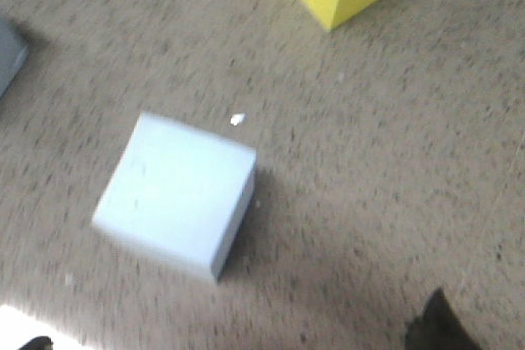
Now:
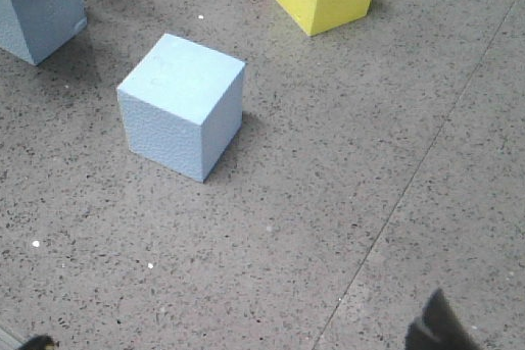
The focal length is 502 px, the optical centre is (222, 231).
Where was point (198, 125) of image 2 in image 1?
[206, 264]
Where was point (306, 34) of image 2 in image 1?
[325, 28]
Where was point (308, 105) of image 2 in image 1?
[338, 146]
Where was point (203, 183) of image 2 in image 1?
[217, 282]
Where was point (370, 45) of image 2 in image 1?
[413, 33]
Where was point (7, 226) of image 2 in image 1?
out of view
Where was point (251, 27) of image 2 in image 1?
[249, 24]
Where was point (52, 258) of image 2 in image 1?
out of view
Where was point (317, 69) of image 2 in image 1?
[344, 85]
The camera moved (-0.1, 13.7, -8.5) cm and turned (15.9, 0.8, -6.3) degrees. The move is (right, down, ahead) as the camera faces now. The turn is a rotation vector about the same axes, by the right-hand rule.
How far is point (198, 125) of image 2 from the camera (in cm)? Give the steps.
In image 1: (206, 264)
Lens distortion: small
Without the rotation = (206, 264) rotated by (-15.9, -0.8, 6.3) degrees = (186, 408)
Disparity in y = 408 - 125 = 283 px
Pixels from centre = 408 - 231 = 177 px
Depth = (focal length · move down - pixels from centre · move ahead) / disparity = (502 · 13.7 - 177 · (-8.5)) / 283 = (6877.4 - (-1504.5)) / 283 = 8381.9 / 283 = 29.6 cm
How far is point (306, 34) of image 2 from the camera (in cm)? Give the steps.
In image 1: (325, 28)
Lens distortion: small
Without the rotation = (325, 28) rotated by (-15.9, -0.8, 6.3) degrees = (324, 188)
Disparity in y = 188 - 34 = 154 px
Pixels from centre = 188 - 231 = -43 px
Depth = (focal length · move down - pixels from centre · move ahead) / disparity = (502 · 13.7 - (-43) · (-8.5)) / 154 = (6877.4 - 365.5) / 154 = 6511.9 / 154 = 42.3 cm
